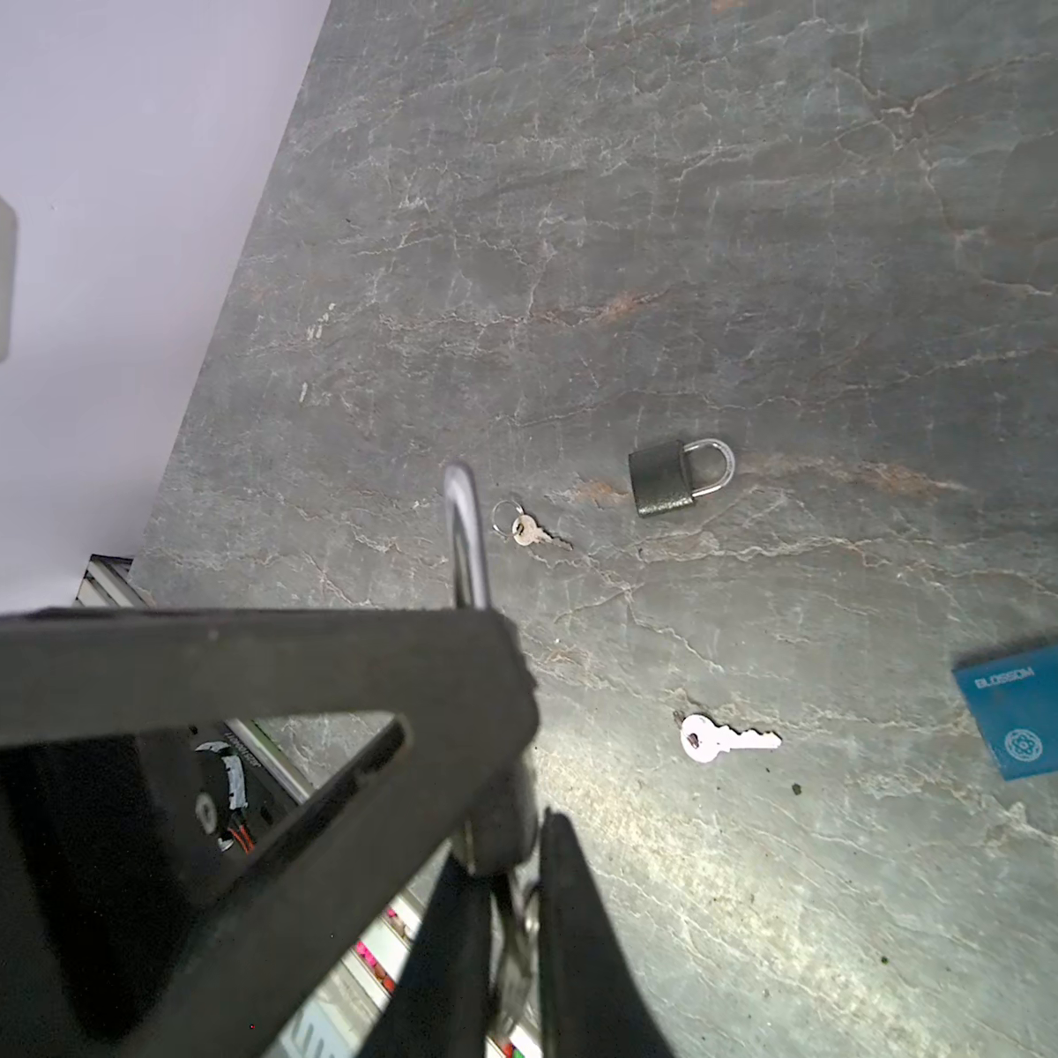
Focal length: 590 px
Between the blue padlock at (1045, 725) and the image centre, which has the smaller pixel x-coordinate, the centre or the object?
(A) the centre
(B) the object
(A) the centre
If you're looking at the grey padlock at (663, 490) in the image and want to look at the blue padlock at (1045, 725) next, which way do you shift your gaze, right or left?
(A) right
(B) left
(A) right
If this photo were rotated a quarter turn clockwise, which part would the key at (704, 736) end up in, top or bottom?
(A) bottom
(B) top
(A) bottom
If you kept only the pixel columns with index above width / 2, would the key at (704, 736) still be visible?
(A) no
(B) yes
(B) yes
